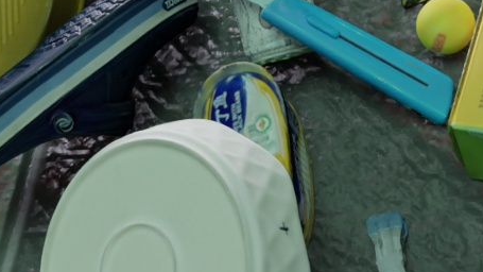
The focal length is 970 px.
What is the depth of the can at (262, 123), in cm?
67.3
